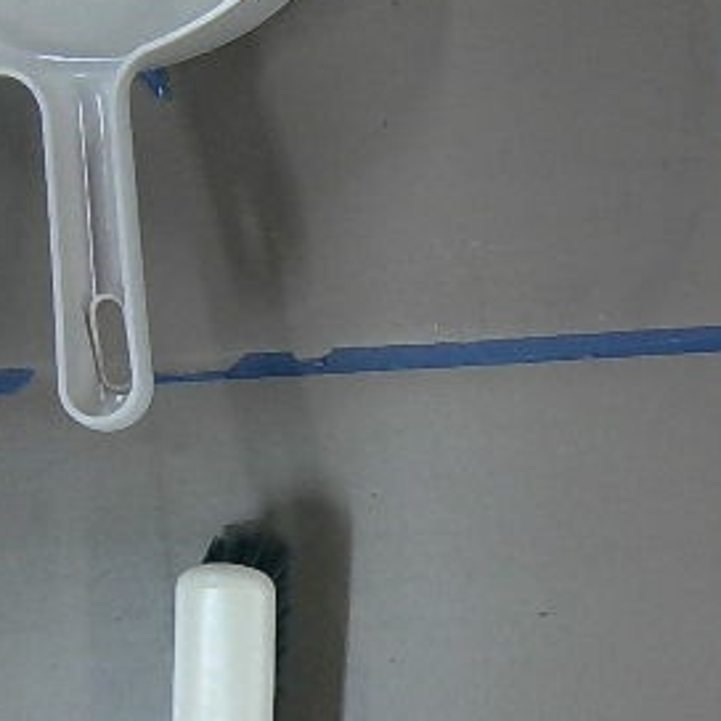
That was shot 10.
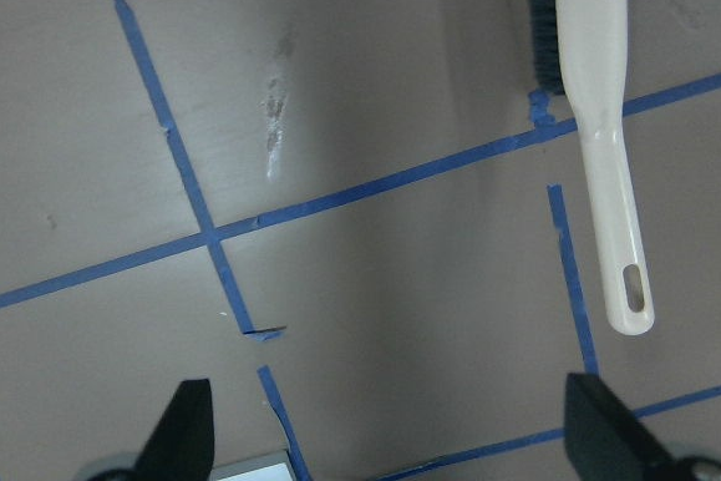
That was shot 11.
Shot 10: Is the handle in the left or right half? Left
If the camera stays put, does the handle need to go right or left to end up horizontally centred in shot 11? Left
